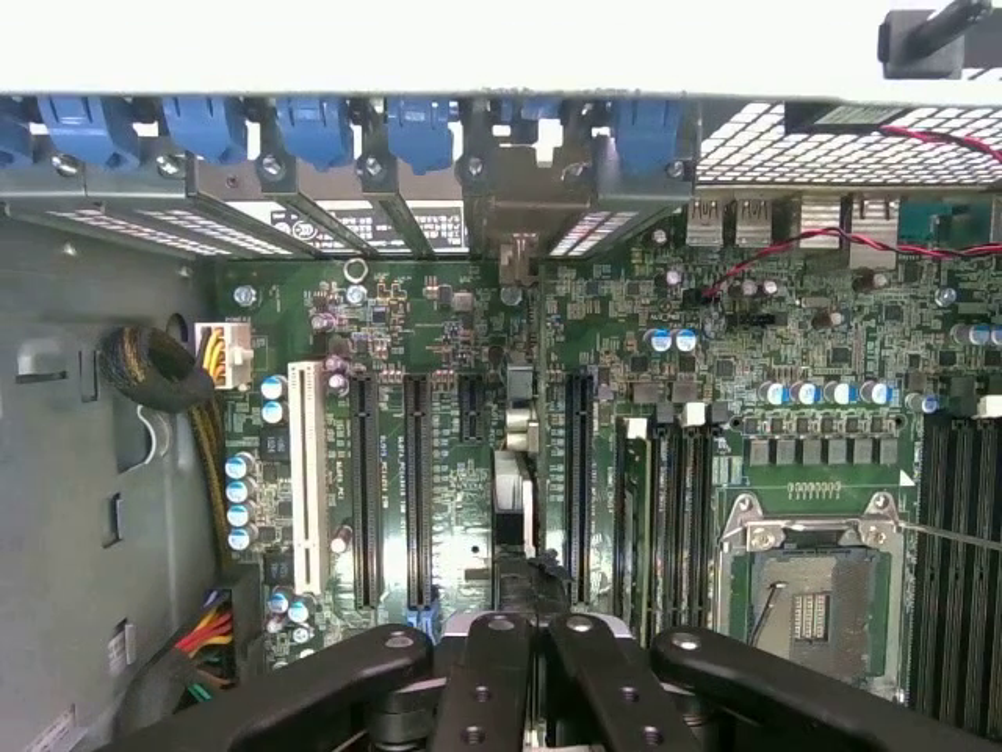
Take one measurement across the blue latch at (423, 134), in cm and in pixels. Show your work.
Real span ≈ 1.1 cm
Edge pixels: (389, 137), (451, 133)
Apparent span = √((451 − 389)² + (137 − 133)²) = 62 px
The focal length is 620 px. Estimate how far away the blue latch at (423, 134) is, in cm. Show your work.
Distance from the camera = focal length × real span / apparent span = 620 × 1.1 / 62 = 11.0 cm
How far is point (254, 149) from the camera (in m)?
0.120
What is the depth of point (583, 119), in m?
0.120
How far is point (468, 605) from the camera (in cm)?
24.0
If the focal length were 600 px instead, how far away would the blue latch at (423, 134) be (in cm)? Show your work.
Distance from the camera = focal length × real span / apparent span = 600 × 1.1 / 62 = 10.6 cm
